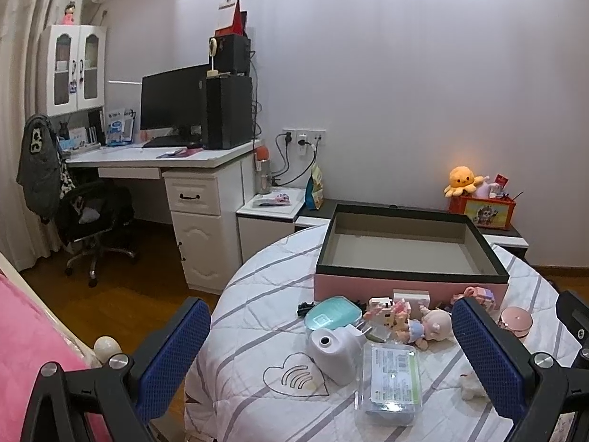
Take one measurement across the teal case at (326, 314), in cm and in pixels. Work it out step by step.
Physical size ≈ 6.6 cm
Opposite edges: (304, 320), (358, 306)
Size in the image = √((358 − 304)² + (320 − 306)²) = 56 px
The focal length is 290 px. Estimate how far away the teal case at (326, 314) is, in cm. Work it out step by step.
Depth = focal length × physical size ÷ size in the image = 290 × 6.6 ÷ 56 = 34.2 cm
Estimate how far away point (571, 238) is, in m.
1.498
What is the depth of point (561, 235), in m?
1.510
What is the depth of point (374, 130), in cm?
152.3
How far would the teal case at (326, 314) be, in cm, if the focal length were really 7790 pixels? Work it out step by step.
Depth = focal length × physical size ÷ size in the image = 7790 × 6.6 ÷ 56 = 918.1 cm
